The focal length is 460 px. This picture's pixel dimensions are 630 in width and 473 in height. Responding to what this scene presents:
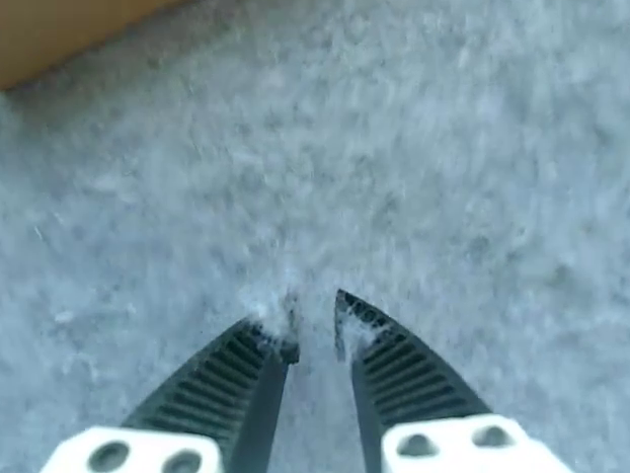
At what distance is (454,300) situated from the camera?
0.13 meters

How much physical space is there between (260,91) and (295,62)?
0.048ft

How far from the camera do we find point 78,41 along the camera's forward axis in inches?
6.19

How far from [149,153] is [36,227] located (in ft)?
0.15

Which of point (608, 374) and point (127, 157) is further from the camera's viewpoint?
point (127, 157)

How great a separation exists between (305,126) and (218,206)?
38 millimetres

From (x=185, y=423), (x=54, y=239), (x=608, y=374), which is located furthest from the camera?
(x=54, y=239)

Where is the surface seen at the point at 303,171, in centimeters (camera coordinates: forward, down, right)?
(14.4, -2.0, -0.4)

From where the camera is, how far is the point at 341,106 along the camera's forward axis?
0.475 feet

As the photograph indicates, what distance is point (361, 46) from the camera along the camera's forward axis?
0.15 metres

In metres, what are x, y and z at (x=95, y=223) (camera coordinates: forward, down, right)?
(0.151, -0.004, -0.072)

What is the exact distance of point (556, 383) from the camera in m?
0.13

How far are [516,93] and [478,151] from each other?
0.02 metres

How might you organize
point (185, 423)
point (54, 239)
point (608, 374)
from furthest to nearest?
point (54, 239), point (608, 374), point (185, 423)

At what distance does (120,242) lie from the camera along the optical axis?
0.488 ft

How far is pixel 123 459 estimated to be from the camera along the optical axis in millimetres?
72

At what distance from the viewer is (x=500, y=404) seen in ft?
0.42

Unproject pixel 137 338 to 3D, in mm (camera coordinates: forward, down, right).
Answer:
(144, 32, -56)

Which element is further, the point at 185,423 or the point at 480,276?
the point at 480,276

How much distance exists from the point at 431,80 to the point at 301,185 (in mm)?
52

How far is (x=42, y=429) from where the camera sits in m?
0.14

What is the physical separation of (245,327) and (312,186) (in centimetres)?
5.2
